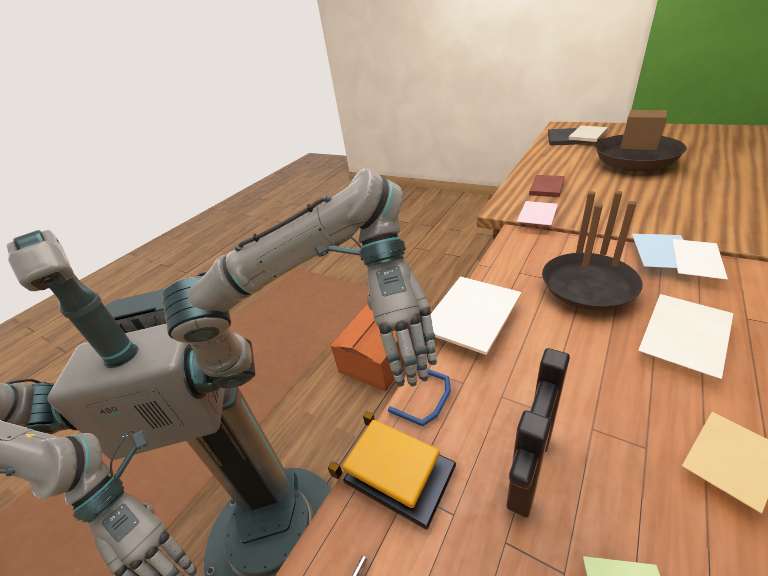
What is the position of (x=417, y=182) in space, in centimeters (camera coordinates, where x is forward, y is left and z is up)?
(408.8, -35.5, 111.7)

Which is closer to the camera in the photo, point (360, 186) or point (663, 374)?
point (360, 186)

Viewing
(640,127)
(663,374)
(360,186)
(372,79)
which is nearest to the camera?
(360,186)

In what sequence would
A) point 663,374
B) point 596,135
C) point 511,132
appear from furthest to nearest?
1. point 511,132
2. point 596,135
3. point 663,374

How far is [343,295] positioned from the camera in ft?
9.06

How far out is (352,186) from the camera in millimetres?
530

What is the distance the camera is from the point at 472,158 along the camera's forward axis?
365.7 cm

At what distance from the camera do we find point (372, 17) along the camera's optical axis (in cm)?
337.7

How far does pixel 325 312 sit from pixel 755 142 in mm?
2616

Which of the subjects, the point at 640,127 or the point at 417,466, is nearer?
the point at 417,466

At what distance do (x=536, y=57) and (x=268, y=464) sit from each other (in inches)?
128.01

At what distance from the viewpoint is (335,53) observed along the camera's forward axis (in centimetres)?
374.8

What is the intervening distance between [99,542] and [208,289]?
1.297 ft

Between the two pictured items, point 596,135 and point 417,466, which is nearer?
point 417,466

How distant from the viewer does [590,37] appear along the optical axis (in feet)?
8.88

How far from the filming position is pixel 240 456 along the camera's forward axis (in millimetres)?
1298

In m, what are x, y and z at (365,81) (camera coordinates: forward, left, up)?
(3.757, 0.180, 2.010)

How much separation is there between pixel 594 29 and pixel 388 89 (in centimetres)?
174.3

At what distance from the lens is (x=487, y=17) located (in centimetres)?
294.6

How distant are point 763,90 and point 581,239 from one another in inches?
91.95

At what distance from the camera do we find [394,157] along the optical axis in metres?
4.09

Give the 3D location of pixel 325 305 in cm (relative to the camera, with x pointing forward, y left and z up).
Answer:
(269.8, 40.9, -12.2)

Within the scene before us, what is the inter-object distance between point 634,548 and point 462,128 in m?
3.43
